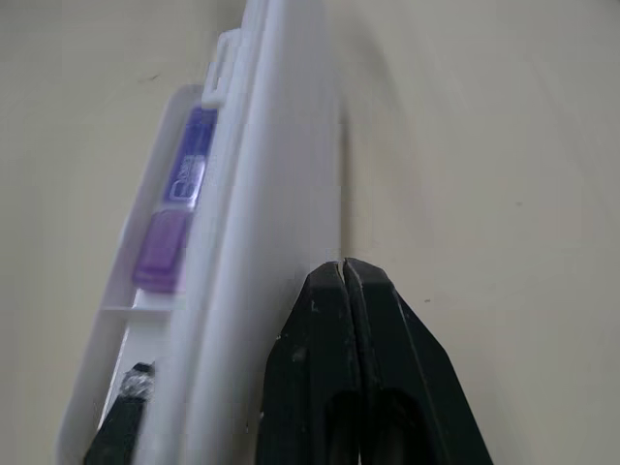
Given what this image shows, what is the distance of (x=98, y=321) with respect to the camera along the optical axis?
0.177 meters

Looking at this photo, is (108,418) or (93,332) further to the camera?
(93,332)

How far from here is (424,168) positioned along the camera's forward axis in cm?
21.4

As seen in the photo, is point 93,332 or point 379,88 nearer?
point 93,332

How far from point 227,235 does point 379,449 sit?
45mm

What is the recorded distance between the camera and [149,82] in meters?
0.256

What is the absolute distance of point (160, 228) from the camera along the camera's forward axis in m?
0.180

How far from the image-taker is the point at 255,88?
0.301 feet

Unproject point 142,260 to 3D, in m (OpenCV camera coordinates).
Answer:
(-0.075, 0.012, 0.173)

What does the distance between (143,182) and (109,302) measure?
70 millimetres

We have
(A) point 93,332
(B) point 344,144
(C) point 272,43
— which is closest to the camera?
(C) point 272,43

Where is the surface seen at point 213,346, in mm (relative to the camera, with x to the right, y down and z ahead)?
(-16, 19, 65)

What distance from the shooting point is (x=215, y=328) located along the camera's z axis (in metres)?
0.066

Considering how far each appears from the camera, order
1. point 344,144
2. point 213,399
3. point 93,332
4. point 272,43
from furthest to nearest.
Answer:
point 344,144 > point 93,332 > point 272,43 > point 213,399

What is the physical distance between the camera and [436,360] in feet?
0.203

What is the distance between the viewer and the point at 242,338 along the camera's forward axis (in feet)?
0.220

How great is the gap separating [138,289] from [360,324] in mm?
145

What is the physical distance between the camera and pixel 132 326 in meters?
0.175

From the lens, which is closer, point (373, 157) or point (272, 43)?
point (272, 43)

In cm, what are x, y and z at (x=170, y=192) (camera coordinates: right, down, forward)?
(-6.9, -2.1, 19.3)

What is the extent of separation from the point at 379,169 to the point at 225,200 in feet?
0.491

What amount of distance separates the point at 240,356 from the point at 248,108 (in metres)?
0.056
